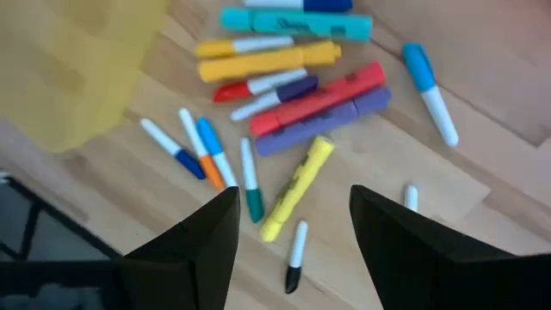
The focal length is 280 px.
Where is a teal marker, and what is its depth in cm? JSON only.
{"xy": [297, 24], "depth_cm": 21.8}
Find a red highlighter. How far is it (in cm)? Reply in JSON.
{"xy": [319, 98], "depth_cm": 23.0}
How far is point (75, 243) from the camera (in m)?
0.37
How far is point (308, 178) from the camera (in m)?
0.25
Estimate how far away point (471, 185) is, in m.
0.23
